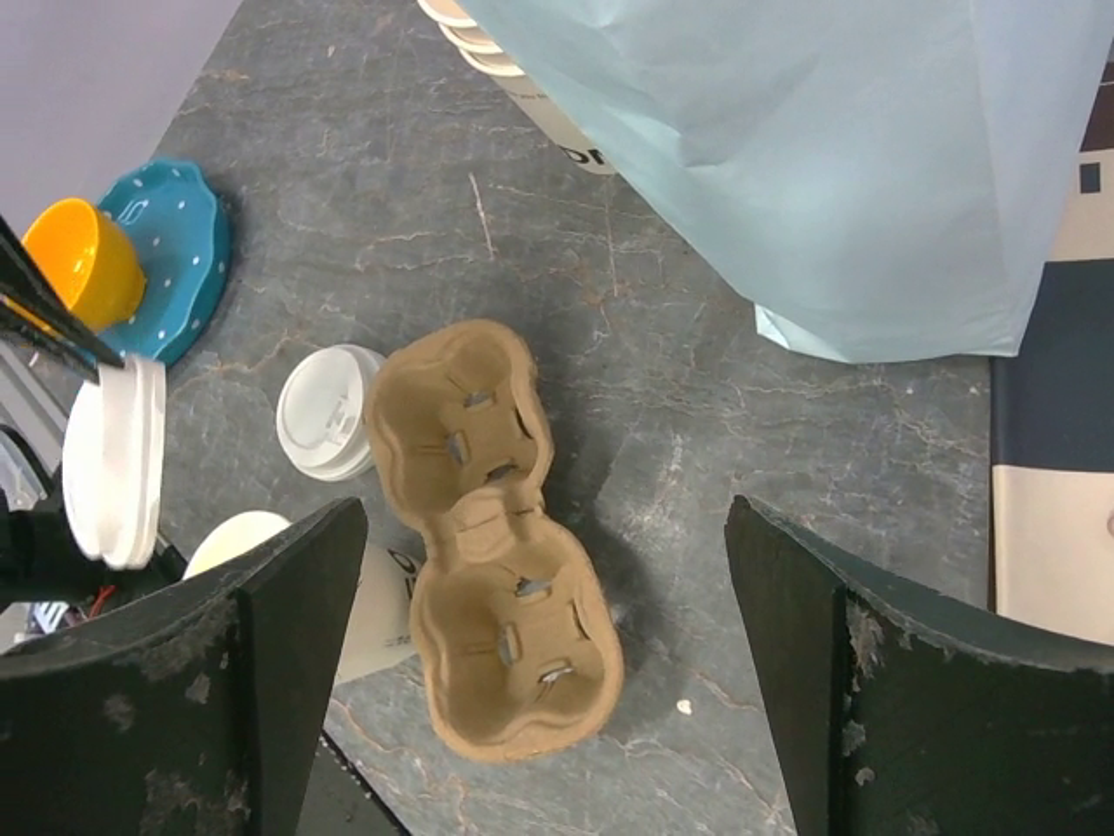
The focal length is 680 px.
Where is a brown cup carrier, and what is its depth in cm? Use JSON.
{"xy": [516, 640], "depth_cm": 35.6}
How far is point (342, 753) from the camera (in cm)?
39.3
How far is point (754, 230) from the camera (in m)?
0.190
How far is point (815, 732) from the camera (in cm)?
10.1
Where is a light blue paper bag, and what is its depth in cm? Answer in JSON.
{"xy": [864, 157], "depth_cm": 15.1}
